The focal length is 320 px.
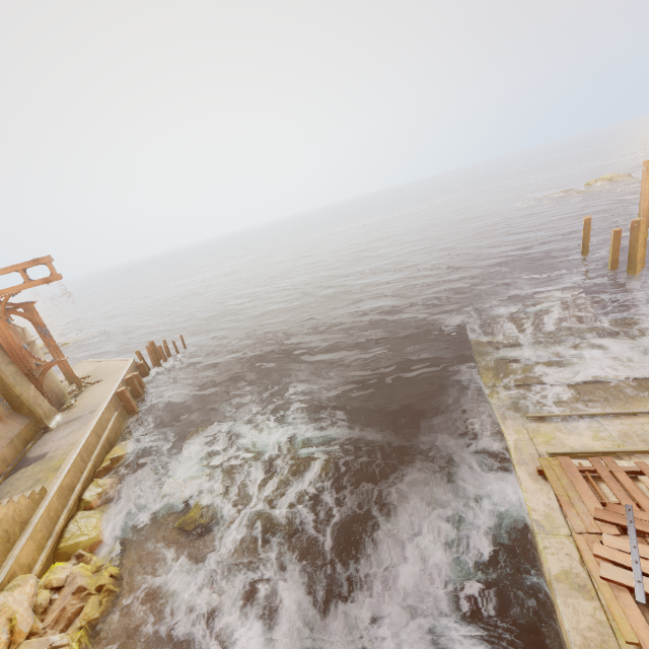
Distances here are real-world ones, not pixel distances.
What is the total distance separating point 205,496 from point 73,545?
3.46m

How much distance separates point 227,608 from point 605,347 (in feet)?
46.3

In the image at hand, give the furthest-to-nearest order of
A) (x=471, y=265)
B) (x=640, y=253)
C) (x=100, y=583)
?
(x=471, y=265), (x=640, y=253), (x=100, y=583)

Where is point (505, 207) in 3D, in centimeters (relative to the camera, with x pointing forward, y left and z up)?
(5234, -2920, 1889)

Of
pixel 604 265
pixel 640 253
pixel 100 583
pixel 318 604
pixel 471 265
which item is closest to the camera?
pixel 318 604

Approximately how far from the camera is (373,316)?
22.7 meters

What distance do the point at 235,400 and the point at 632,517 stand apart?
1504cm

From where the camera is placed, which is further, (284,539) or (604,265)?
(604,265)

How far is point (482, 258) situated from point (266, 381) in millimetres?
22601

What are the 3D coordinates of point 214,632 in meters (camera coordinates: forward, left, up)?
(6.79, 2.30, -6.44)

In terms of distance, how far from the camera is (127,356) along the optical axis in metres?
29.9

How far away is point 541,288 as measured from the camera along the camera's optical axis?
64.7 ft

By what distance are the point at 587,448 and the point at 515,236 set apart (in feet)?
101

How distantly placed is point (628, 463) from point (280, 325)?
72.8 ft

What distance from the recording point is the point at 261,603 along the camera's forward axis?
23.4 feet

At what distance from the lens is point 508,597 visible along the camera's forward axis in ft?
20.7

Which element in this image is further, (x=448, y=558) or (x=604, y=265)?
(x=604, y=265)

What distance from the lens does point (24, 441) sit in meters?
12.5

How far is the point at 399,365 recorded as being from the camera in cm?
1579

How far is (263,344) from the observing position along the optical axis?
23.5 m

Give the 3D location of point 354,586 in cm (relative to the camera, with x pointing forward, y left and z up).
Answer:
(711, -66, -574)

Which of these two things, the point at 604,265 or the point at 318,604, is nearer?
the point at 318,604

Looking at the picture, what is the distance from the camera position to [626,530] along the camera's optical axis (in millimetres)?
5660
